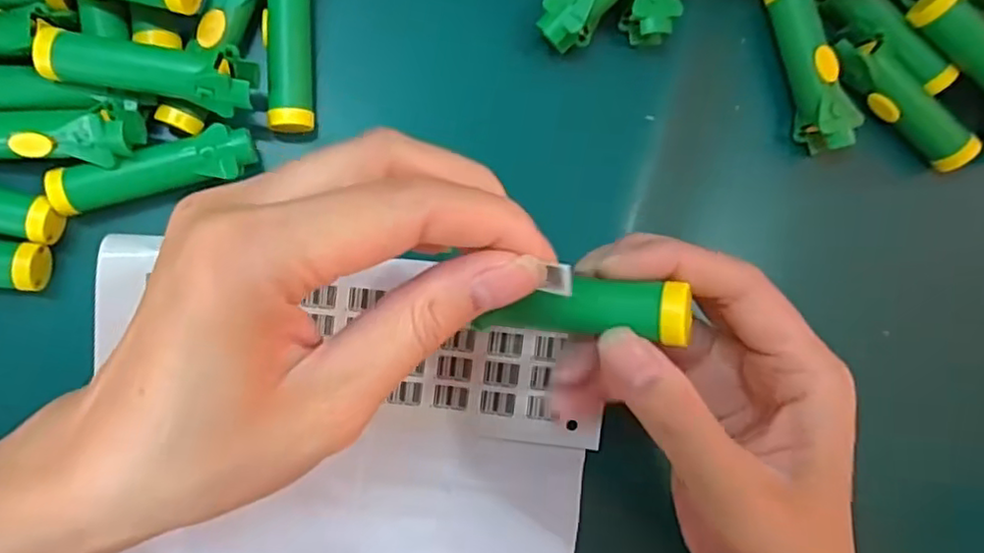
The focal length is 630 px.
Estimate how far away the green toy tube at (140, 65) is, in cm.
25.1
